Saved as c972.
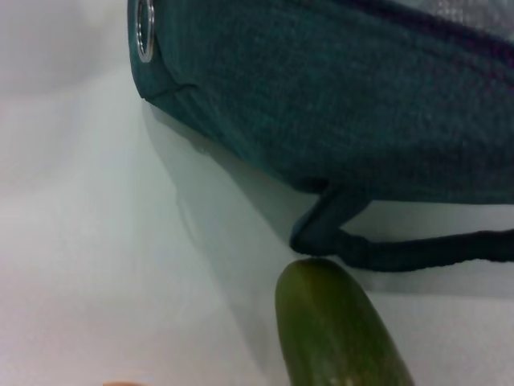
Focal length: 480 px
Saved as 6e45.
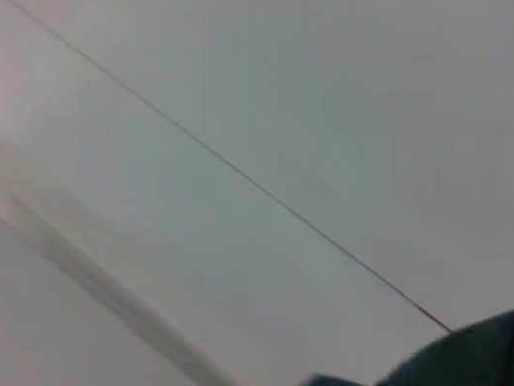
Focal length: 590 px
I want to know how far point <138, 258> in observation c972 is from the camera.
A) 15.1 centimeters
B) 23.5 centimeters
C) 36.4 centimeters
B
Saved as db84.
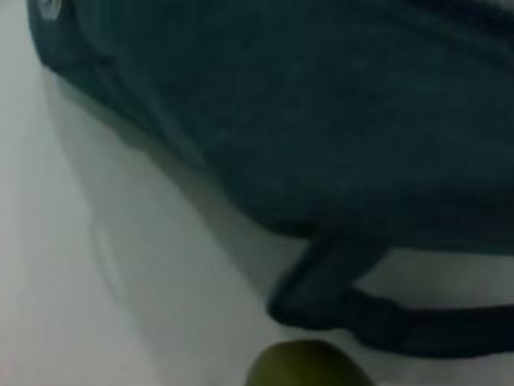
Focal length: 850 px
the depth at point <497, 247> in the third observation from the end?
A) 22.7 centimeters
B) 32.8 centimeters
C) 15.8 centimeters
A
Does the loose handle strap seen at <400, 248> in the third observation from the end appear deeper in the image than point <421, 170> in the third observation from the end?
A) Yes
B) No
A
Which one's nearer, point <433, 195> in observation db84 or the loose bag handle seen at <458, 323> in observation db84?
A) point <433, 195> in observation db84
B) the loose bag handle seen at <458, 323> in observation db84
A
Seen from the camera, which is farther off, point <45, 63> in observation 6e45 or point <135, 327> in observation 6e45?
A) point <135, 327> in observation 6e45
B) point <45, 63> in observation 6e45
A
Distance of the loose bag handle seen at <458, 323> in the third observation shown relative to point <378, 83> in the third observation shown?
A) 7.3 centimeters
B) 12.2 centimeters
B
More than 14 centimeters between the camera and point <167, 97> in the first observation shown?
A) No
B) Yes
B
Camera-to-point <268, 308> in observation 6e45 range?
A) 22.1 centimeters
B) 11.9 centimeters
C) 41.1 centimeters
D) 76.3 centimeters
D
